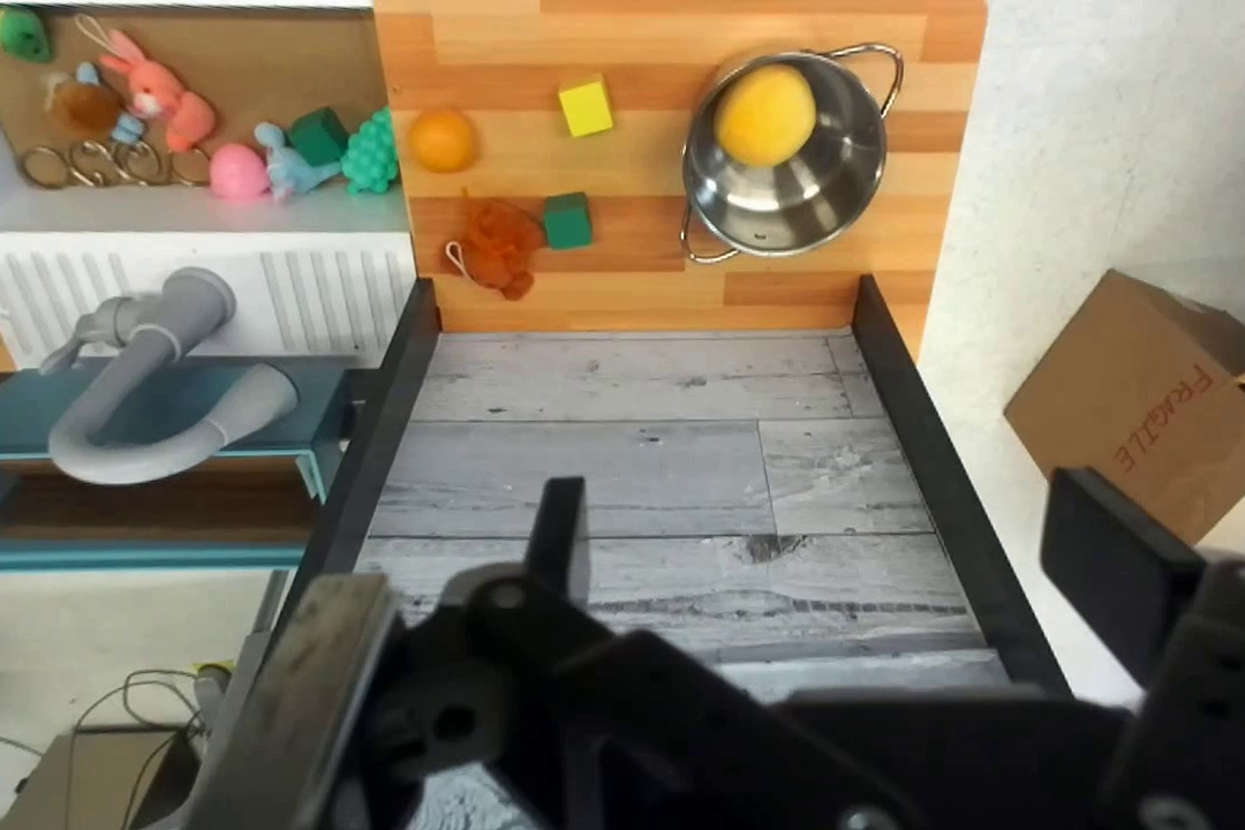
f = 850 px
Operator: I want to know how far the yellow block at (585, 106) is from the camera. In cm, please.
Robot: 54.5 cm.
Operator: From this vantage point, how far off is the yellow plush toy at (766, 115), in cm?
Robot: 54.3 cm.
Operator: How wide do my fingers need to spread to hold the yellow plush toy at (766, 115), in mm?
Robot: 68 mm.
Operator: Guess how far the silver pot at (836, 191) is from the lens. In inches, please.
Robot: 23.1 in.
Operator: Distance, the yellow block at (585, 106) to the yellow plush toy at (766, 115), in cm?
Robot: 11.7 cm.
